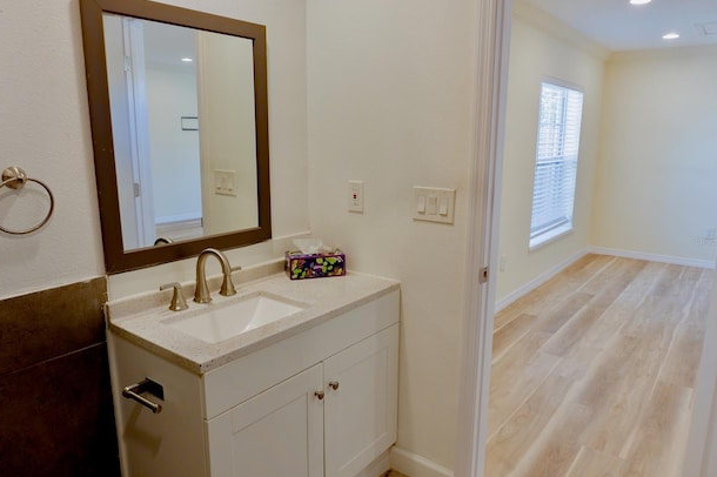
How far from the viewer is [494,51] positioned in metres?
1.58

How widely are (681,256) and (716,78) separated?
1899mm

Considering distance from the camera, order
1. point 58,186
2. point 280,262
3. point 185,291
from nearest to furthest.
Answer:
point 58,186
point 185,291
point 280,262

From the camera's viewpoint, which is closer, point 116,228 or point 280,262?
point 116,228

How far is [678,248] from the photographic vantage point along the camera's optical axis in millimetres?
5486

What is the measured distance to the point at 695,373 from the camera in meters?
2.95

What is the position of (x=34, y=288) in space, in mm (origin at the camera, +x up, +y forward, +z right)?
(-137, 1358, -889)

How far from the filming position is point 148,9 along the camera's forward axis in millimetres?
1506

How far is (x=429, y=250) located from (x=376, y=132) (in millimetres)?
499

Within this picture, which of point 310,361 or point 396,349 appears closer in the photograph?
point 310,361

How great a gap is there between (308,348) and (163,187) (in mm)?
721

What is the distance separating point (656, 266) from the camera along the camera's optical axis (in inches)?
214

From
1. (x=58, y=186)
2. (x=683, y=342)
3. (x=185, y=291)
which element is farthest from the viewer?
(x=683, y=342)

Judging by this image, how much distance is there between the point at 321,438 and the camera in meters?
1.67

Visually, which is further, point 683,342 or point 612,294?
point 612,294

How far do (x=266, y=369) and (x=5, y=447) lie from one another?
71cm

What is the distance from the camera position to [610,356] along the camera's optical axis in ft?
10.5

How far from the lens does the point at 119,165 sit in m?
1.50

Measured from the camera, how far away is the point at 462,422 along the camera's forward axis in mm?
1836

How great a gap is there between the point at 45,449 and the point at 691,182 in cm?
605

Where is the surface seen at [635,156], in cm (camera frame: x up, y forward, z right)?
(93, 558, 314)

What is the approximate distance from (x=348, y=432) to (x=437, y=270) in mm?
673

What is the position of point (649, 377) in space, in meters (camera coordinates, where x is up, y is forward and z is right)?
(-0.83, 2.91, 1.72)
